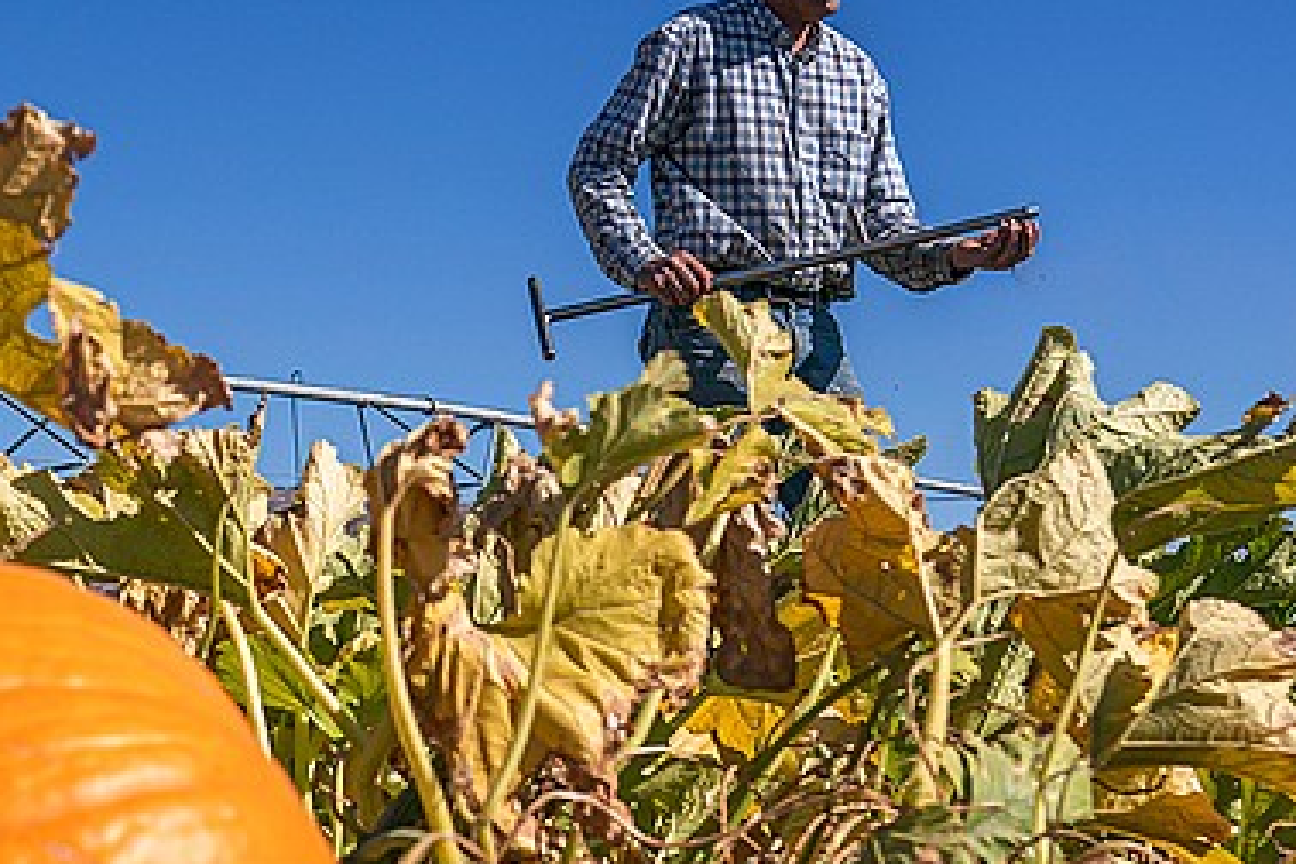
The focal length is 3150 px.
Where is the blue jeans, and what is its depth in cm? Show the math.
Location: (718, 361)
Edges: (639, 348), (845, 358)
Apparent size = sqrt((845 - 639)**2 + (358 - 348)**2) = 206 px
Actual size ~ 32.0 cm
Depth = focal length * actual size / apparent size = 3150 * 32.0 / 206 = 489.3 cm
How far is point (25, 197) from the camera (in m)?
2.174
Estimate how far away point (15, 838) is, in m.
1.928
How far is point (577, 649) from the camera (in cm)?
229.3
